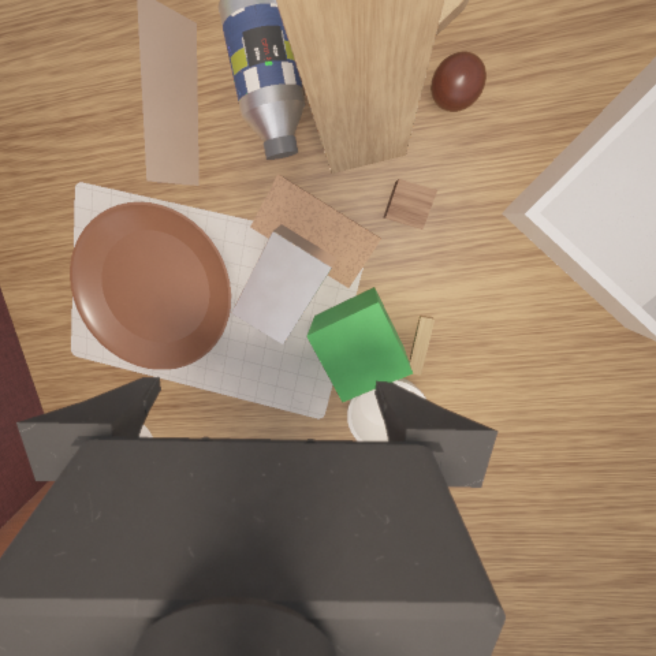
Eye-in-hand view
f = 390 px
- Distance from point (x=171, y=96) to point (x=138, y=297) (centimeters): 20.8 centimetres
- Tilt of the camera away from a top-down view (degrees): 17°
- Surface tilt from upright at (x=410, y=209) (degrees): 90°
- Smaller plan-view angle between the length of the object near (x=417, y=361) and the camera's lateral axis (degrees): 81°
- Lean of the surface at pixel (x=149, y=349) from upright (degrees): 67°
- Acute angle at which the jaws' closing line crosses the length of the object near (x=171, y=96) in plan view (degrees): 88°
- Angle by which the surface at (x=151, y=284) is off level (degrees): 0°
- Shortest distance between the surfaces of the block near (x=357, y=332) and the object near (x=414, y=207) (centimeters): 6.7 centimetres
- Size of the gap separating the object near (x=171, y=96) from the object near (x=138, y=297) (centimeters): 2.2 centimetres
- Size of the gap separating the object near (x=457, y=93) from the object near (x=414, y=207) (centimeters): 6.3 centimetres
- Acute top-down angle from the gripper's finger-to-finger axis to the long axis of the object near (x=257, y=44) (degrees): 77°
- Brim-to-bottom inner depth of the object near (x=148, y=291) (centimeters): 1.3 centimetres
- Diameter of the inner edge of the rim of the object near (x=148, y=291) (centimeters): 17.9 centimetres
